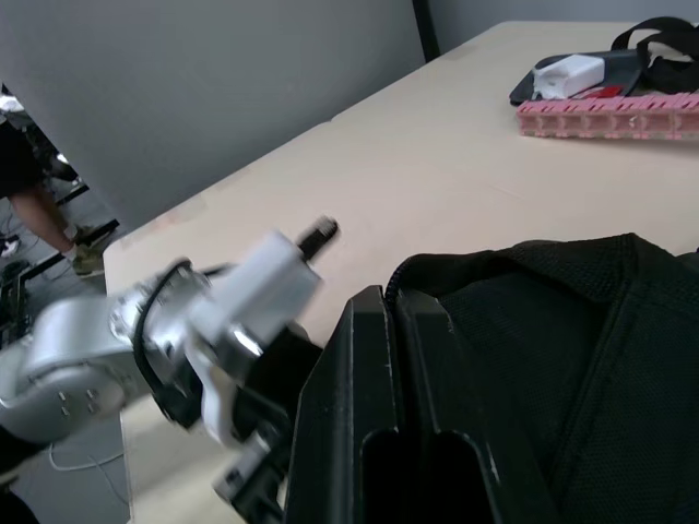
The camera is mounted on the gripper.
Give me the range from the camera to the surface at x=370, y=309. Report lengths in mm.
Estimated at 86 millimeters.

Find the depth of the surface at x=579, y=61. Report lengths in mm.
Its depth is about 477 millimeters.

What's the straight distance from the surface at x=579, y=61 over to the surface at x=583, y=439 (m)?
My estimate is 0.520 meters.

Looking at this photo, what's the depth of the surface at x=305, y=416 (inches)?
The surface at x=305, y=416 sits about 2.5 inches away.

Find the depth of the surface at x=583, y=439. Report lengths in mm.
The depth is 81 millimeters.

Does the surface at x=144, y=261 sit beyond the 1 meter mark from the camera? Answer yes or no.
No.

